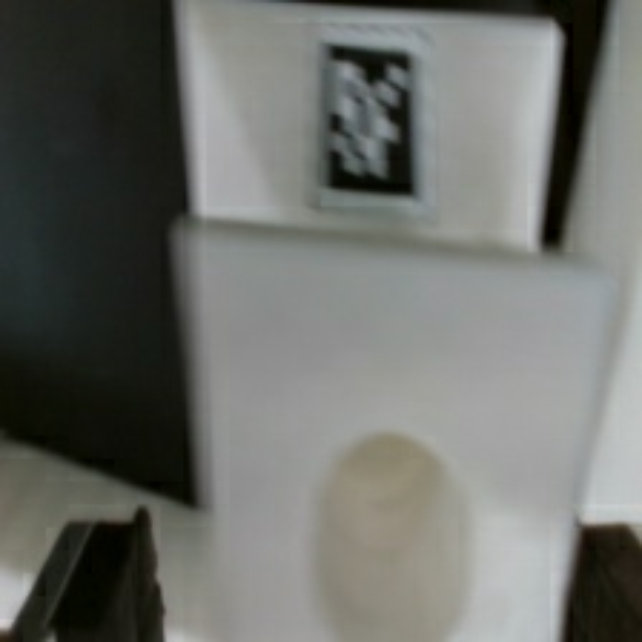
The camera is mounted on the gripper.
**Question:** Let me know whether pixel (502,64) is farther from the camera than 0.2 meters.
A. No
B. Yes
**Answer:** A

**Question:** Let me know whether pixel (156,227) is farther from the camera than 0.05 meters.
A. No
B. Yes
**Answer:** B

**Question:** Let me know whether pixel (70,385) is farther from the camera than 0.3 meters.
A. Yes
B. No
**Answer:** B

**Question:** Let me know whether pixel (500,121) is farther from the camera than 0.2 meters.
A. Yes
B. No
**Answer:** B

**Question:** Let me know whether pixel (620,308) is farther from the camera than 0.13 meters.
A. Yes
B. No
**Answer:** B

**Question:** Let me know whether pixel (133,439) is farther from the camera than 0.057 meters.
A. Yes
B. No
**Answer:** A

